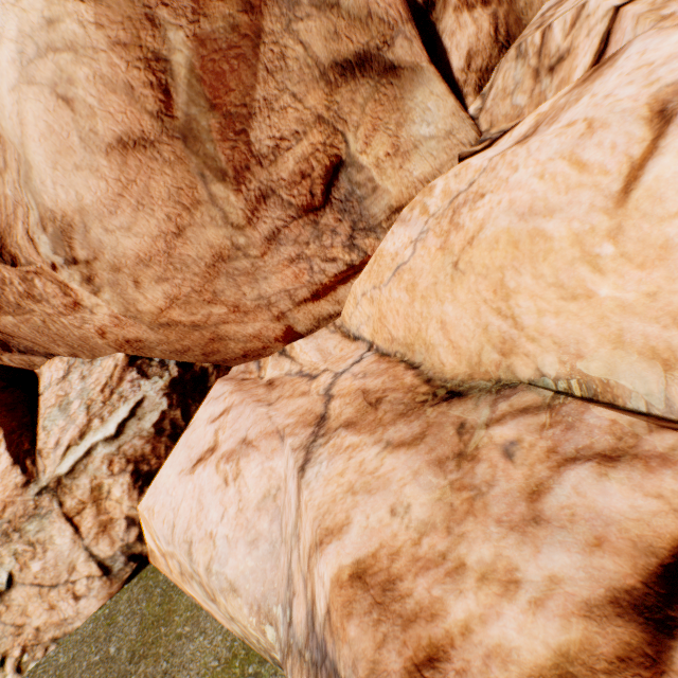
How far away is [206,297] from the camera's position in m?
6.22

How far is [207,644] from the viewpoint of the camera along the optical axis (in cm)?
525

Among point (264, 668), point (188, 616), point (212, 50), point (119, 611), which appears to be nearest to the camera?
point (264, 668)

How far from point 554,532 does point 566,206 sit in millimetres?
2899

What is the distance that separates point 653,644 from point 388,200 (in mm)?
6025

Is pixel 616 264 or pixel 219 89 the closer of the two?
pixel 616 264

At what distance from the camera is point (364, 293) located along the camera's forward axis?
6.30m

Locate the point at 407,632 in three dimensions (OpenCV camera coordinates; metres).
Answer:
(0.40, 1.70, 1.96)

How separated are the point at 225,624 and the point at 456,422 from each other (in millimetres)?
5017

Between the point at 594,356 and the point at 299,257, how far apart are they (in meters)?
4.54

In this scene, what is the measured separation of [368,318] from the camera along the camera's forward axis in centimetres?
623

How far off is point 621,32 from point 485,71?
15.4 feet

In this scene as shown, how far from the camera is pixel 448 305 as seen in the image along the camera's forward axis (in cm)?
443

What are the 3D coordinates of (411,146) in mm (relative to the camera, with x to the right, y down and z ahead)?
(1332, -3529, 6223)

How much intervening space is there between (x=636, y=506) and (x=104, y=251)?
692cm

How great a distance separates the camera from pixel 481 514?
2357 millimetres

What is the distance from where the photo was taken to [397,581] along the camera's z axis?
89.0 inches

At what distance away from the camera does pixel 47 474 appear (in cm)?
630

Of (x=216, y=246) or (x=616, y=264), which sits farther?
(x=216, y=246)

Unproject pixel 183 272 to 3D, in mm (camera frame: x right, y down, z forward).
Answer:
(-2663, -1136, 5816)

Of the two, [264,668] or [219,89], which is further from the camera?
[219,89]

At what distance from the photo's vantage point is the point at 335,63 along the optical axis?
580cm

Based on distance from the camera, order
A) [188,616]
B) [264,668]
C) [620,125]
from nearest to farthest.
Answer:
1. [620,125]
2. [264,668]
3. [188,616]
